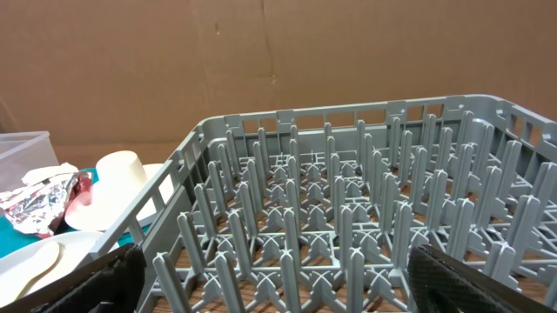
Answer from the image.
### Left or right of the gripper: the white plate at 76,242? Use a full sentence.
Relative to the end effector, the white plate at 76,242 falls on the left.

### i need the depth for the white plate at 76,242
Use a full sentence.
Judging by eye, the white plate at 76,242 is 37.4 centimetres from the camera.

